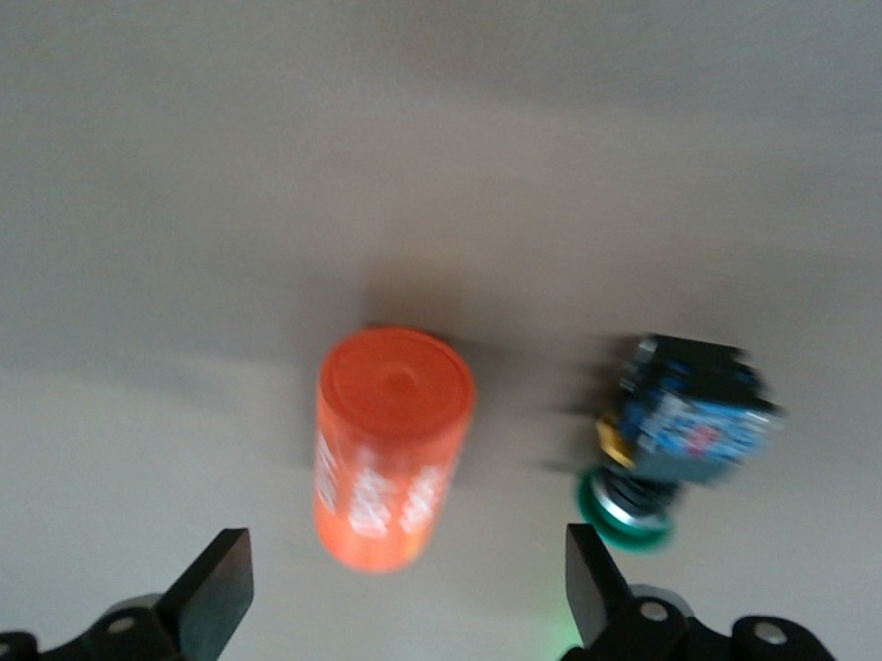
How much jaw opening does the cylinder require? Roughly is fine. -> 44 millimeters
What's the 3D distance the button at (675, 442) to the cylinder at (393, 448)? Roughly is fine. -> 87 millimeters
